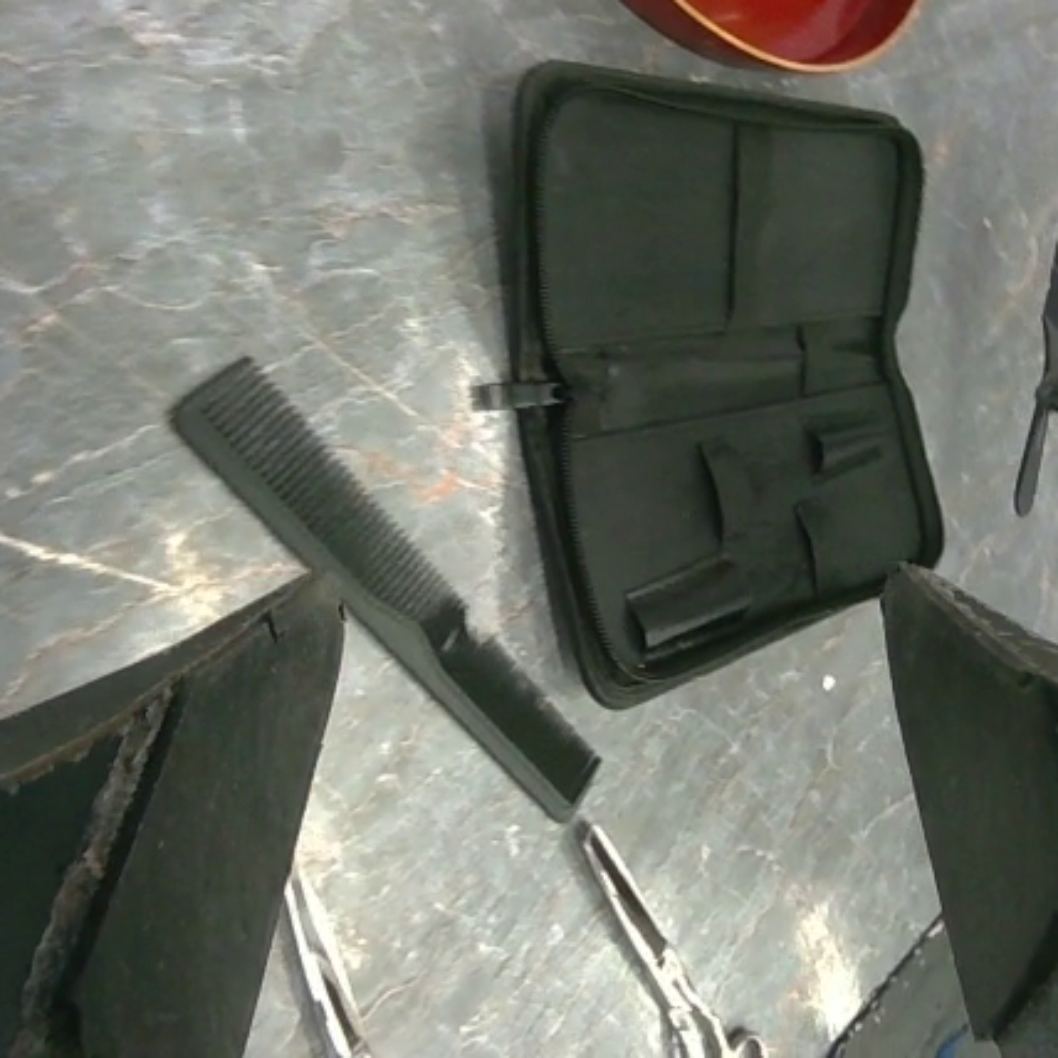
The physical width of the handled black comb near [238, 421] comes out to 0.027 meters.
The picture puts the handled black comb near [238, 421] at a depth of 0.259 meters.
